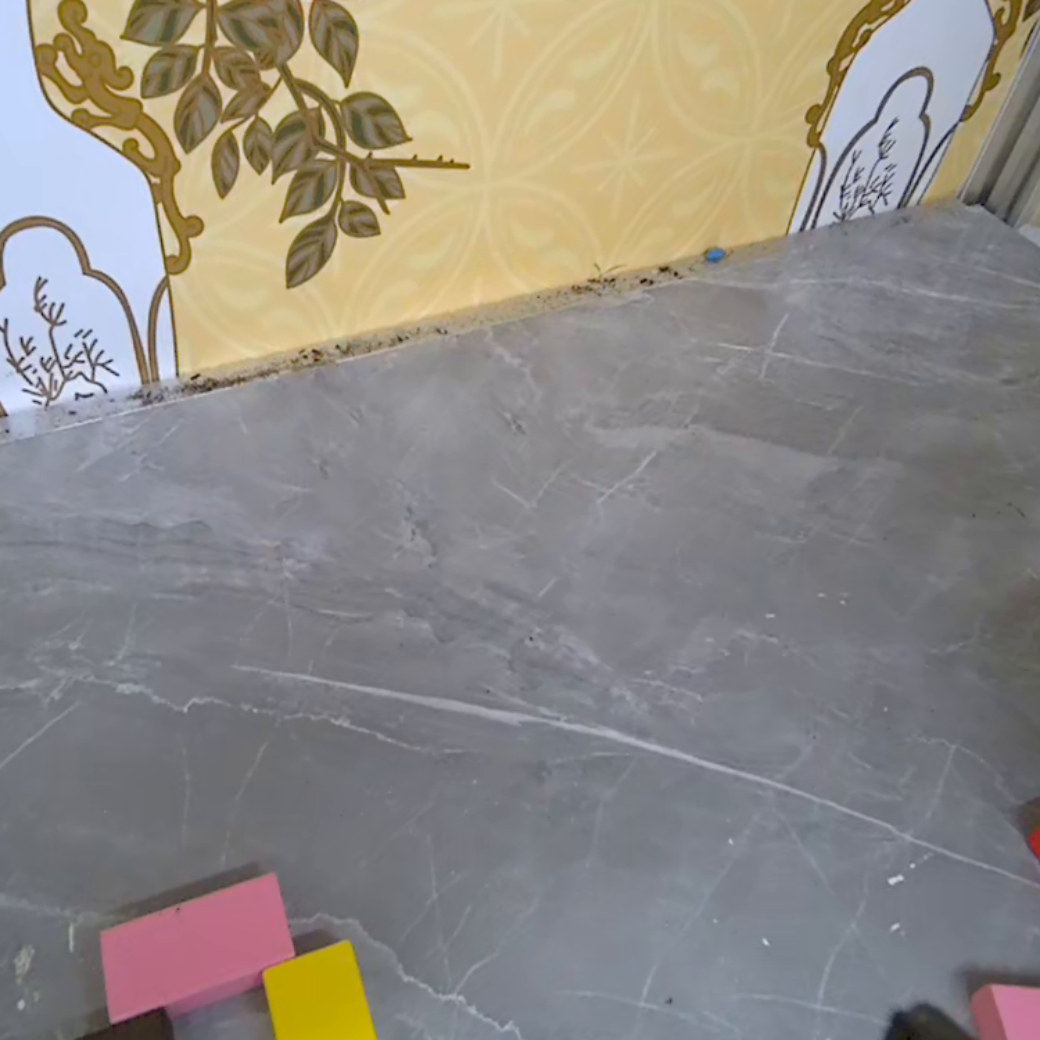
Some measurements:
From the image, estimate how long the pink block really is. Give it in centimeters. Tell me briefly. Probably 6.0 centimetres.
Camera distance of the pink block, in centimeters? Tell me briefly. The camera is 30.4 centimetres from the pink block.
